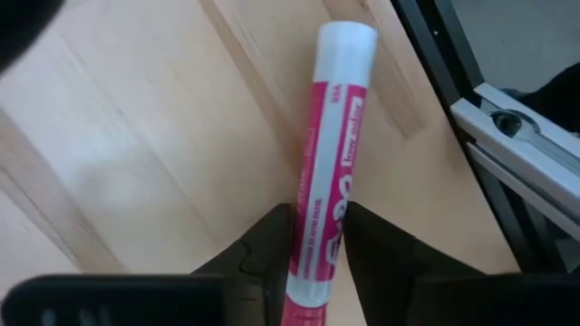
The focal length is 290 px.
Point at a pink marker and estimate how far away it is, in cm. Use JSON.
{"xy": [331, 163], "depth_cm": 8.9}
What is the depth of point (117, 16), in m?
0.085
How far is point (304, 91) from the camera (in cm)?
9.9
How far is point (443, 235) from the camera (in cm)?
11.9
